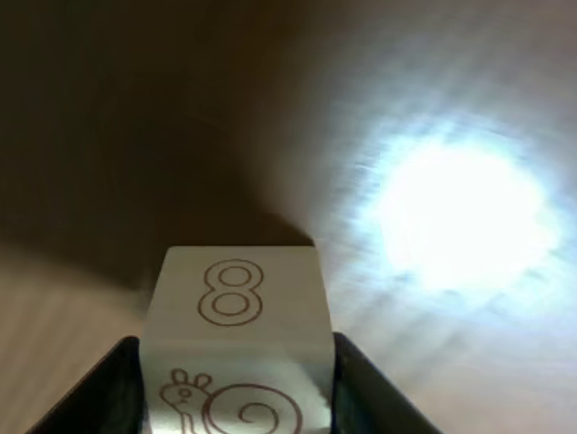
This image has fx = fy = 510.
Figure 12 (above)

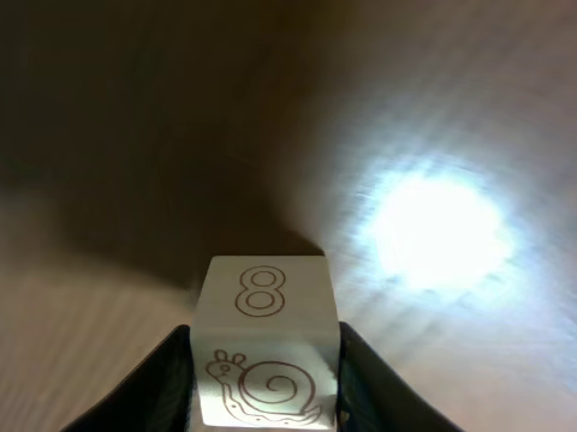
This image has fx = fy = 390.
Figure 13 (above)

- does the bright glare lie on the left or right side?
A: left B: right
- B
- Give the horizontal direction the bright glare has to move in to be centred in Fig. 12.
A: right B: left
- B
